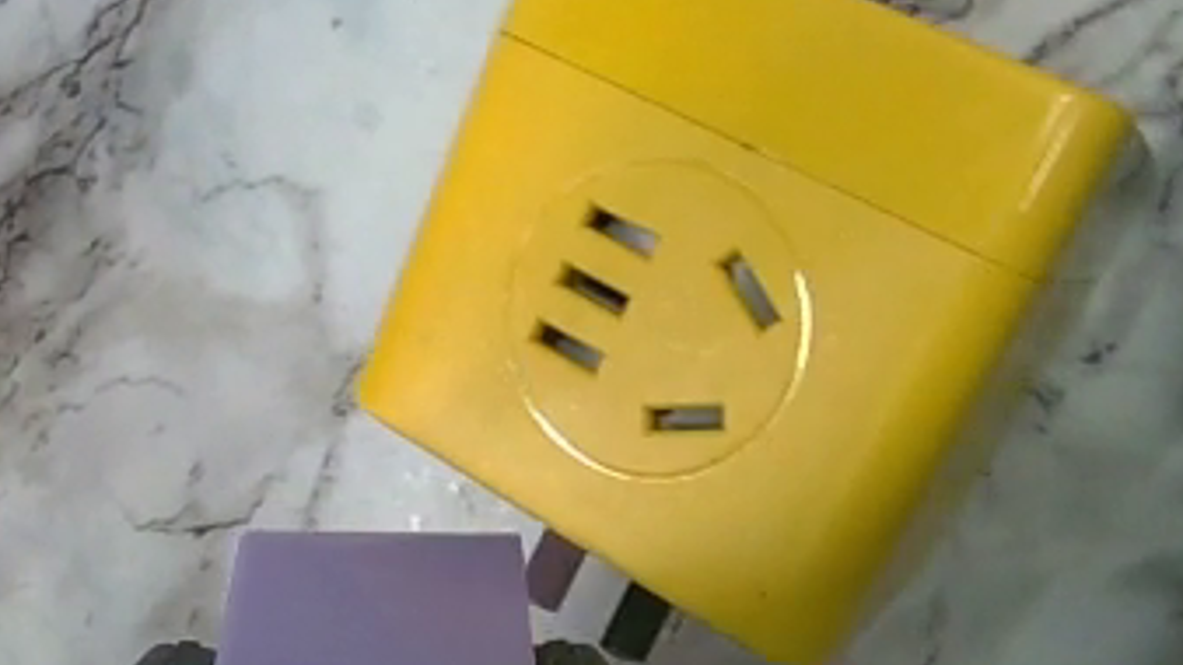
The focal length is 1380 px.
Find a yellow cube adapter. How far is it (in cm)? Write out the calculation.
Pixel: (754, 215)
Edge pixels: (449, 163), (987, 400)
Size in the image = sqrt((987 - 449)^2 + (400 - 163)^2) = 588 px
Real size ≈ 5.8 cm
Distance = focal length * real size / size in the image = 1380 * 5.8 / 588 = 13.6 cm
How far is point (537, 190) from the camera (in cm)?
13.7
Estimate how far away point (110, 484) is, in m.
0.251
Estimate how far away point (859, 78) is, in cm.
12.1
